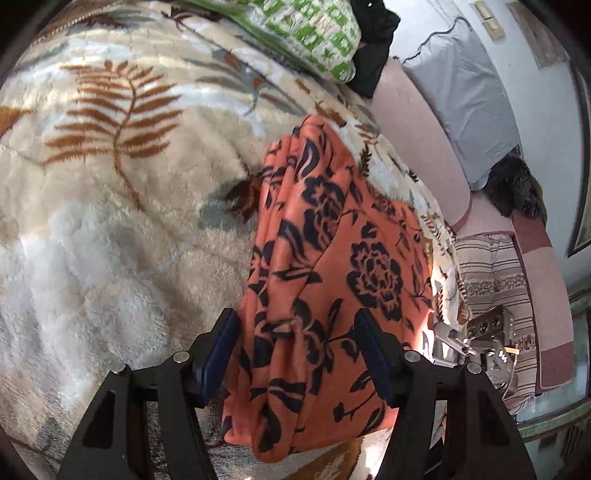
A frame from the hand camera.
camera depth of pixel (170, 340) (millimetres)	92
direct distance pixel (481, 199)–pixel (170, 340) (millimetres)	1211
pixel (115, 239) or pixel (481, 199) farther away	pixel (481, 199)
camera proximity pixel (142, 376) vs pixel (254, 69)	pixel (142, 376)
